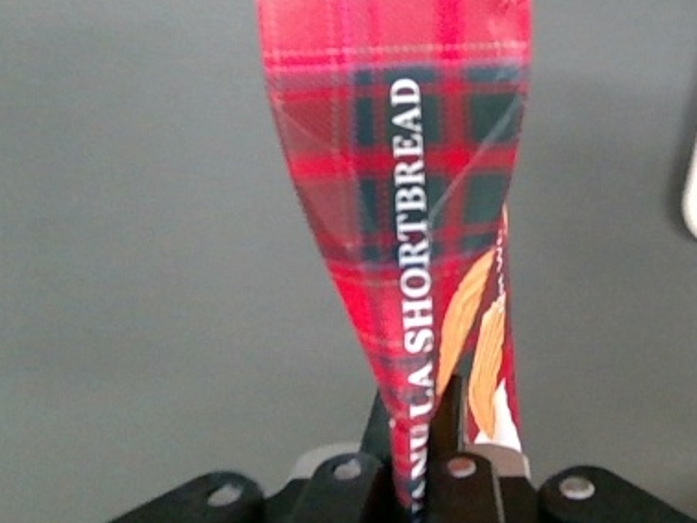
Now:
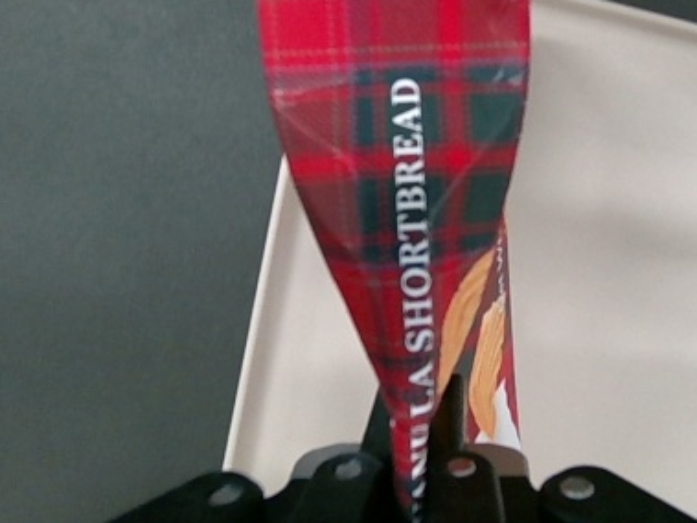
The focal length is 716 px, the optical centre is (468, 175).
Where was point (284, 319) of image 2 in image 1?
out of view
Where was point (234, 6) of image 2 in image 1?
out of view
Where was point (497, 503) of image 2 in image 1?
on the gripper
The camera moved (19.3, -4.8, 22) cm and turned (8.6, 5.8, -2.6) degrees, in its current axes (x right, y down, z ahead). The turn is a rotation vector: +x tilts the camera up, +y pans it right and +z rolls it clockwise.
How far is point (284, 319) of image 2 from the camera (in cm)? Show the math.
Match in image 1: out of view, so can't triangulate
Estimated depth ≈ 27.0 cm
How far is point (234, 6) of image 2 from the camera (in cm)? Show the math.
Match in image 1: out of view, so can't triangulate
Estimated depth ≈ 25.9 cm
